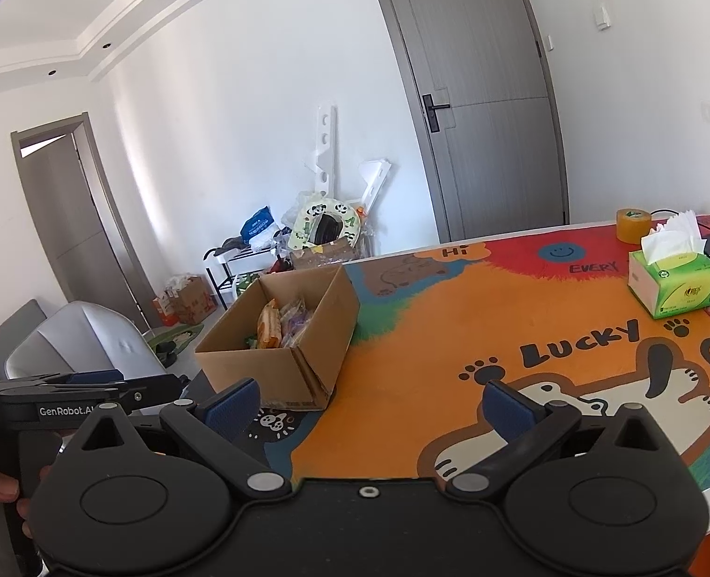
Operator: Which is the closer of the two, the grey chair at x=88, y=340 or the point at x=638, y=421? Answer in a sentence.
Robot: It's the point at x=638, y=421.
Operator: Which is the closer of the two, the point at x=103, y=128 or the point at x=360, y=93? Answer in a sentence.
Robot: It's the point at x=360, y=93.
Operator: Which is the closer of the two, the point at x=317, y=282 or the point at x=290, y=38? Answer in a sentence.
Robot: It's the point at x=317, y=282.
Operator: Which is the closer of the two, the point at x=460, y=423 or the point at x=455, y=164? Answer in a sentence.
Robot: It's the point at x=460, y=423.
